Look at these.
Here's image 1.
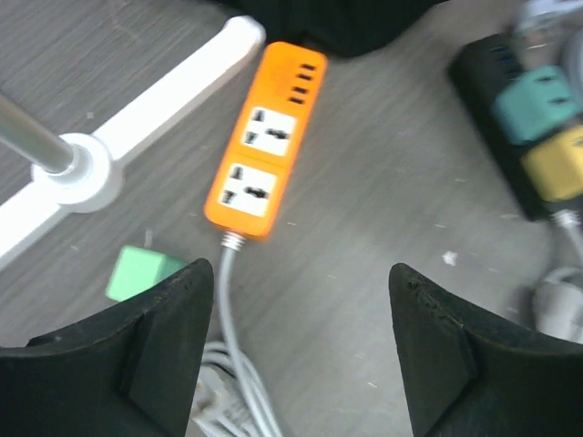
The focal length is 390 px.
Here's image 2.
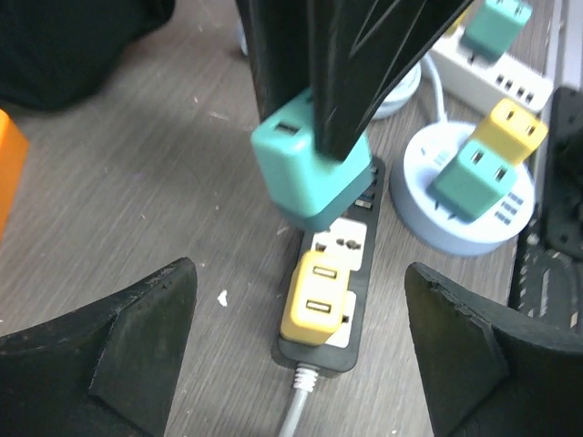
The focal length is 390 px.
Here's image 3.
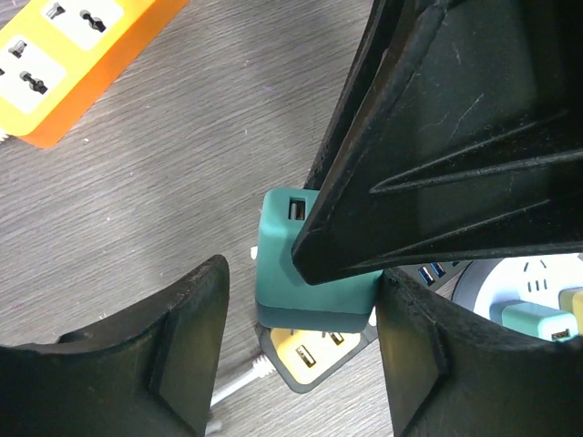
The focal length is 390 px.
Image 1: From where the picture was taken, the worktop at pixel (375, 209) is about 32.1 cm away.
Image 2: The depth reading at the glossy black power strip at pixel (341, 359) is 22.4 cm.
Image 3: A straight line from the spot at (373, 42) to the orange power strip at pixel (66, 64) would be 19.9 cm long.
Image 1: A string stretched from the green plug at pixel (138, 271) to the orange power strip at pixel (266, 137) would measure 13.5 cm.
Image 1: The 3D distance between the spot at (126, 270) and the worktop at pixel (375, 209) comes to 19.4 cm.
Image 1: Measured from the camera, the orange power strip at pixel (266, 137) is 30.0 cm away.
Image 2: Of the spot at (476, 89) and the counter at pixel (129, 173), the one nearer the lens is the counter at pixel (129, 173).
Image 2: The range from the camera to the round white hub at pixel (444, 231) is 27.8 cm.
